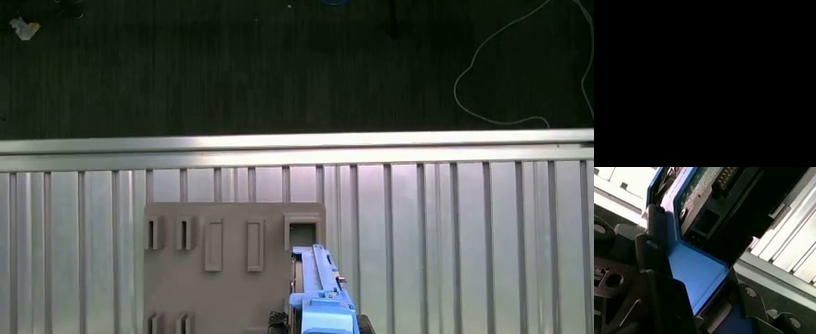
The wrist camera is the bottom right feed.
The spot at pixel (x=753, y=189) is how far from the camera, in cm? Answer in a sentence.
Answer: The z-distance from the camera to the spot at pixel (x=753, y=189) is 12.2cm.
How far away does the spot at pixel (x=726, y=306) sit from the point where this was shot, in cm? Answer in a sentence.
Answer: In this image, the depth of the spot at pixel (x=726, y=306) is roughly 12.9cm.
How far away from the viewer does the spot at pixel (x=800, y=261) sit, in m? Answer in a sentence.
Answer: Seen from the camera, the spot at pixel (x=800, y=261) lies at a depth of 0.498m.
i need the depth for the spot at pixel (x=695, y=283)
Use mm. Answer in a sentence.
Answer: The spot at pixel (x=695, y=283) appears at a camera distance of 136mm.
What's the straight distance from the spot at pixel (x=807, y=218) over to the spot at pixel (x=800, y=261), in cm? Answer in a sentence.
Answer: The spot at pixel (x=807, y=218) and the spot at pixel (x=800, y=261) are 6.7cm apart.
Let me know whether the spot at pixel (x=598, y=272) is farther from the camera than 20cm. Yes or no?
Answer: No.
